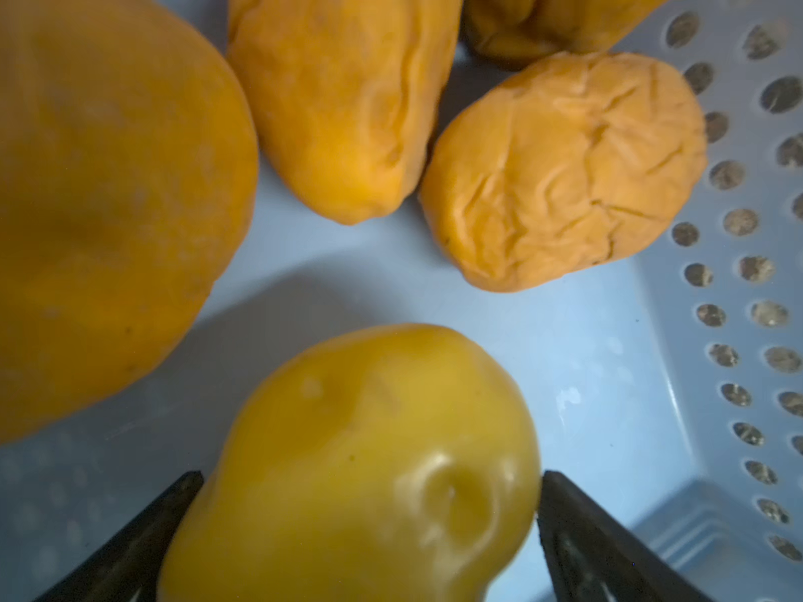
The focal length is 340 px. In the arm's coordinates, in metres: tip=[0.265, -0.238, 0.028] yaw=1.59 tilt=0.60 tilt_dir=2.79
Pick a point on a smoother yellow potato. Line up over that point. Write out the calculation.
Smoother yellow potato: pixel (365, 442)
Spot straight below the gripper: (372, 490)
Offset right in the image ~ -0.011 m
Offset up in the image ~ 0.023 m
Image right, in the arm's axes = (cos(yaw), sin(yaw)) = (cos(1.59), sin(1.59)) = (-0.019, 1.000)
Image up, in the arm's axes = (-sin(yaw), cos(yaw)) = (-1.000, -0.019)
Move = offset right * image right + offset up * image up = -0.011 * (-0.019, 1.000) + 0.023 * (-1.000, -0.019) = (-0.023, -0.011) m
New position = tip + move = (0.265, -0.238) + (-0.023, -0.011) = (0.242, -0.249) m
Distance to move = sqrt((-0.023)**2 + (-0.011)**2) = 0.025 m
Lined up before moving (within 0.02 m)? 0.025 >= 0.02, so no
